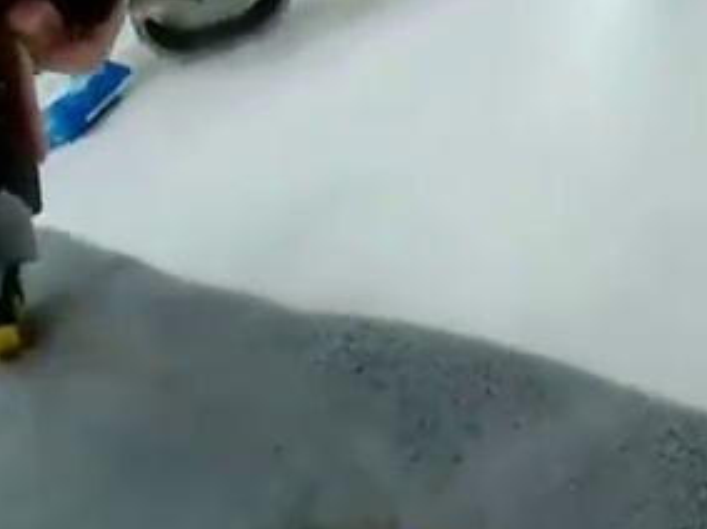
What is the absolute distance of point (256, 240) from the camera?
22.6 centimetres

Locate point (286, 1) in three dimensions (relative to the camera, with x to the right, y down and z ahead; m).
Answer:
(-0.068, -0.268, 0.487)

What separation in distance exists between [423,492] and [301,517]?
32 millimetres

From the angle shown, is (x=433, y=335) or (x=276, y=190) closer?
(x=433, y=335)

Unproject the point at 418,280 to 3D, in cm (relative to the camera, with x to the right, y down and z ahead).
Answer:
(2.3, 0.6, 18.7)

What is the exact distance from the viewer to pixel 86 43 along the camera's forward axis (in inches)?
5.17

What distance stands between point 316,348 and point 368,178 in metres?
0.110

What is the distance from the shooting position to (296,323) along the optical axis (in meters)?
0.166

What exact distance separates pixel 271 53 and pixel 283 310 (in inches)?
13.21

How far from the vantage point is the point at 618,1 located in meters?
0.425

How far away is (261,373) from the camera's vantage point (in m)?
0.155

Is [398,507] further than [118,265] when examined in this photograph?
No

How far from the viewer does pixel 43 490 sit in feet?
0.448

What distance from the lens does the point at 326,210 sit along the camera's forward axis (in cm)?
23.1

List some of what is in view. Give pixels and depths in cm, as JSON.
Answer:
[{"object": "white round table", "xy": [548, 131], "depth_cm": 25.0}, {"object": "grey towel", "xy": [276, 452], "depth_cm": 13.8}]

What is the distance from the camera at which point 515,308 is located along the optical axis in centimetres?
16.8

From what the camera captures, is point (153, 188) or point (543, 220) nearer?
point (543, 220)

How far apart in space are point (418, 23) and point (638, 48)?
185mm
